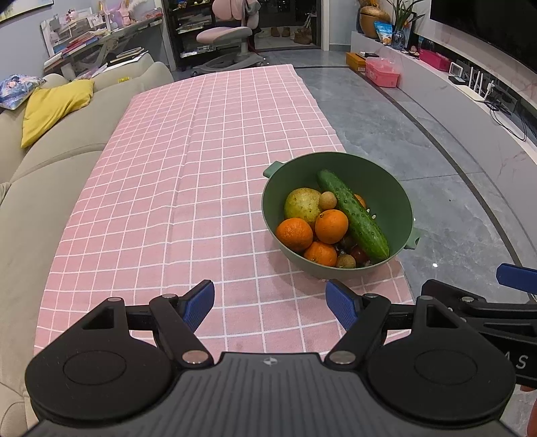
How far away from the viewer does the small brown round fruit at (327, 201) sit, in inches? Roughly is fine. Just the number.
13
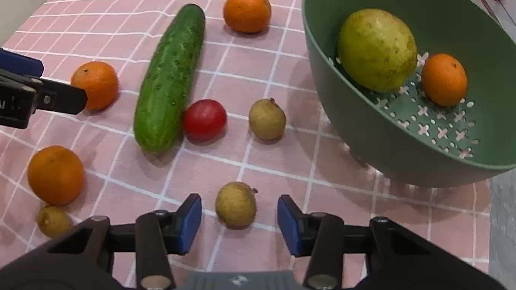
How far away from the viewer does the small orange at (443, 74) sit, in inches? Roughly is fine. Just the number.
7
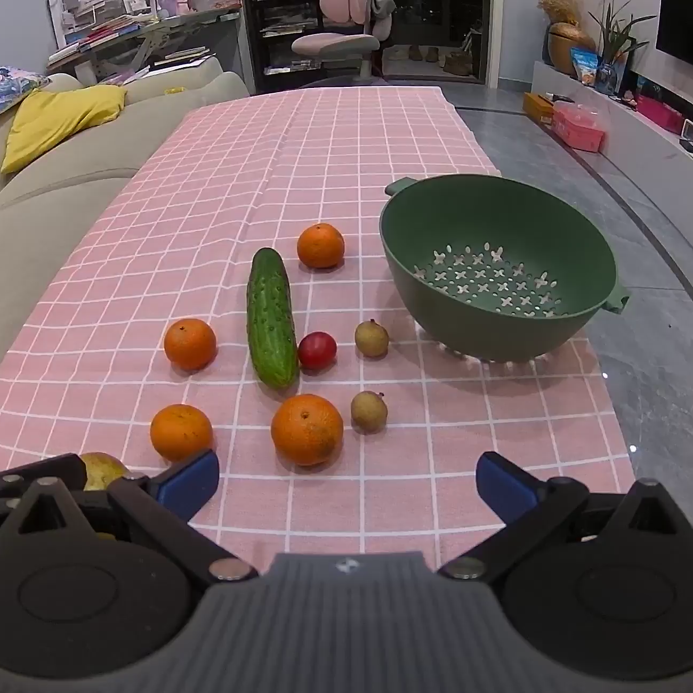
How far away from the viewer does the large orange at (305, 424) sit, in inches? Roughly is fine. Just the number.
10
